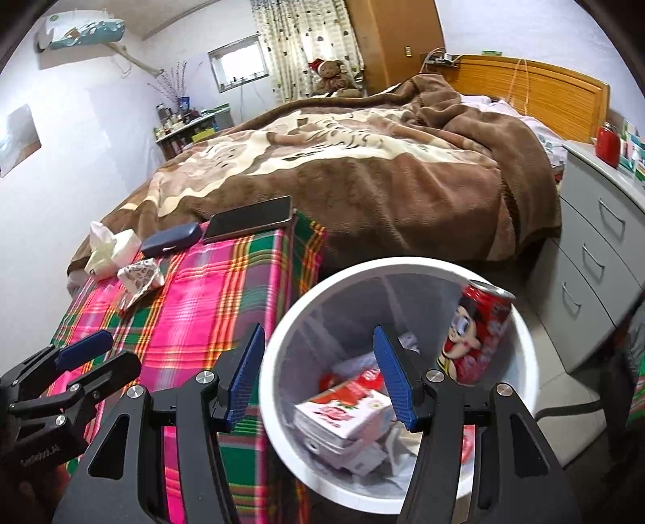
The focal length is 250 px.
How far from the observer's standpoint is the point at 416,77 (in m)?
1.022

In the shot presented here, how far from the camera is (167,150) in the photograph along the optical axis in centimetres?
195.3

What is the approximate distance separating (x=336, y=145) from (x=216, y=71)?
219.9cm

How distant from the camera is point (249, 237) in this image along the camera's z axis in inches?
14.11

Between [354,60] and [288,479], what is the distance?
2.643 metres

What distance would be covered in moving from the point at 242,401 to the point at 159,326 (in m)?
0.262

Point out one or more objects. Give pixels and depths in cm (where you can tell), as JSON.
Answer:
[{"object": "red cartoon can", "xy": [476, 334], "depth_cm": 16.1}, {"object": "white trash bin", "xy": [524, 347]}, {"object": "plaid-covered table", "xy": [193, 306], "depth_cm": 27.8}, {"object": "strawberry milk carton", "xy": [347, 411], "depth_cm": 15.9}]

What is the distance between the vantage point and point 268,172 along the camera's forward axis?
623 millimetres

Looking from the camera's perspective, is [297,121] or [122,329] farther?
[297,121]

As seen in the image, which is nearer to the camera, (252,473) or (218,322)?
(252,473)

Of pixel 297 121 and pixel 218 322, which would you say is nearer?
pixel 218 322

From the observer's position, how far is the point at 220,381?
7.2 cm

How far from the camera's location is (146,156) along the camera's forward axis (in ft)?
5.577

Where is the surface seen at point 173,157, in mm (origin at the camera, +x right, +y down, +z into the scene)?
(-1434, -1108, 2022)

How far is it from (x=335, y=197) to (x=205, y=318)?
38.9 centimetres

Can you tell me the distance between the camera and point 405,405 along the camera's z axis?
6.7 cm

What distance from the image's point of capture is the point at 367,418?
0.151 metres

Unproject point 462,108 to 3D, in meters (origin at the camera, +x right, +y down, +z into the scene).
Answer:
(0.517, -0.562, 0.630)
